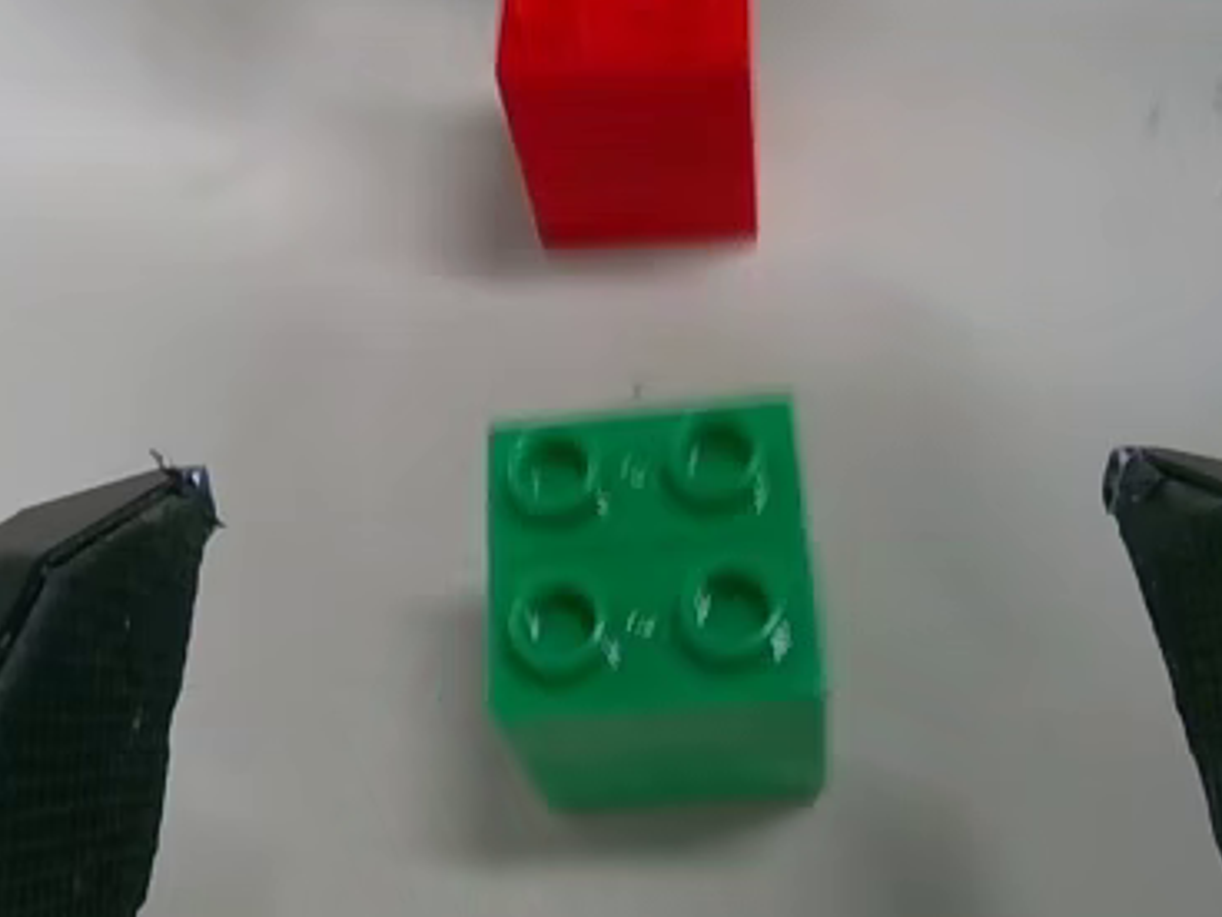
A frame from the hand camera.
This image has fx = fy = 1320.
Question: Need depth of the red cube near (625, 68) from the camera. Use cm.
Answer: 14.5 cm or so.

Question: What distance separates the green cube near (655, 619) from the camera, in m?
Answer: Depth: 0.113 m.

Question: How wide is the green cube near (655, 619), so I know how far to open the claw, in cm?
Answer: Approximately 2.8 cm.

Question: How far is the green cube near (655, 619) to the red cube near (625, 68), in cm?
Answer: Somewhere around 6.5 cm.

